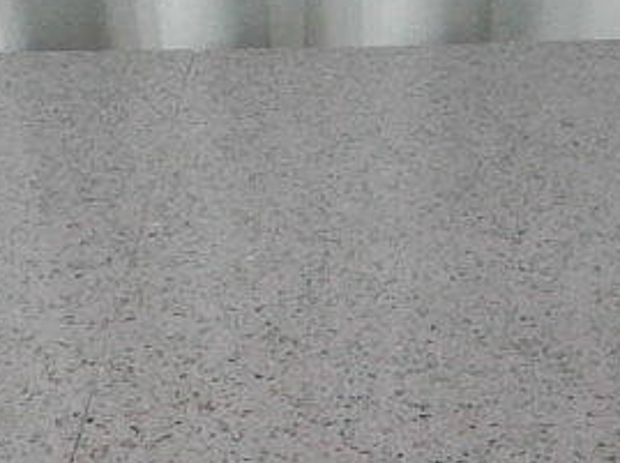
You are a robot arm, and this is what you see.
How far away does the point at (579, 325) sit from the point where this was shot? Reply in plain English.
The point at (579, 325) is at a depth of 434 mm.

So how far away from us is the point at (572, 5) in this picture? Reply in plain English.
From the viewpoint of this photo, the point at (572, 5) is 681 mm away.

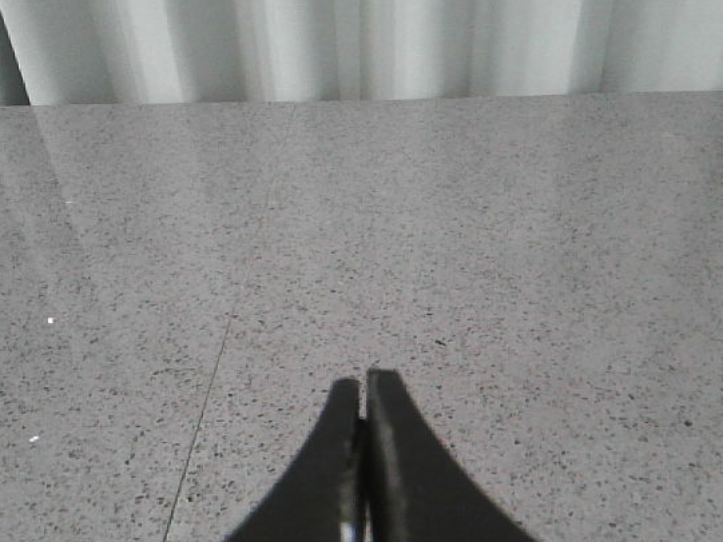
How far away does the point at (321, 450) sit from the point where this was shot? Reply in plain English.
The point at (321, 450) is at a depth of 88 mm.

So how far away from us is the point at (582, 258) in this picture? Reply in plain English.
From the viewpoint of this photo, the point at (582, 258) is 436 mm away.

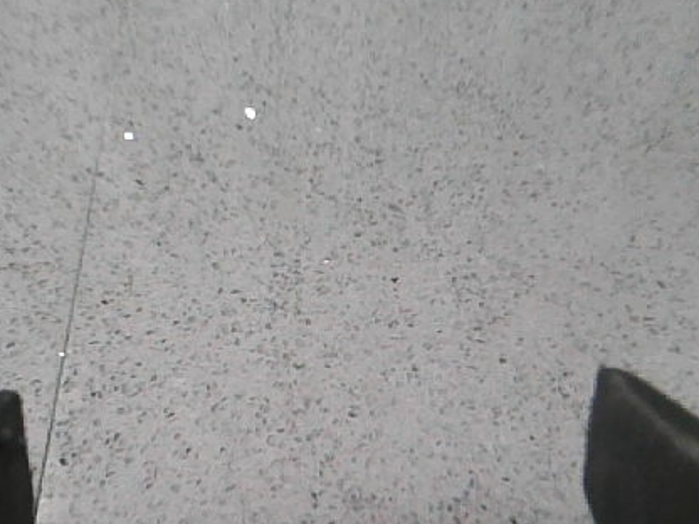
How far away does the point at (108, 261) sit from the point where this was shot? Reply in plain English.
The point at (108, 261) is at a depth of 316 mm.

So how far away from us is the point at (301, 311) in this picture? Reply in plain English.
From the viewpoint of this photo, the point at (301, 311) is 305 mm away.

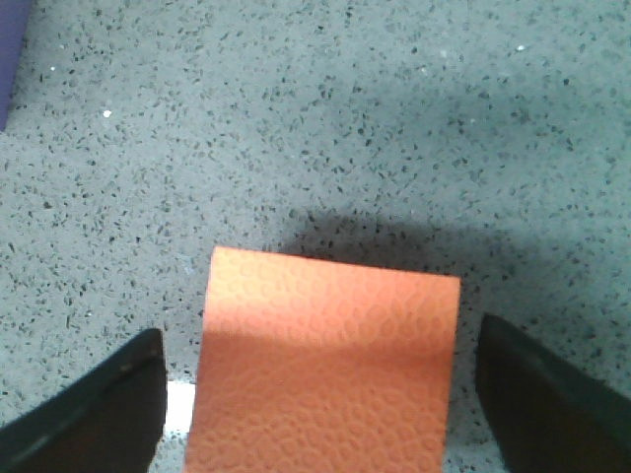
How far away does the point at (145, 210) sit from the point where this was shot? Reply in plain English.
The point at (145, 210) is at a depth of 193 mm.

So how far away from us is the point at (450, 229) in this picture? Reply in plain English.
From the viewpoint of this photo, the point at (450, 229) is 176 mm away.

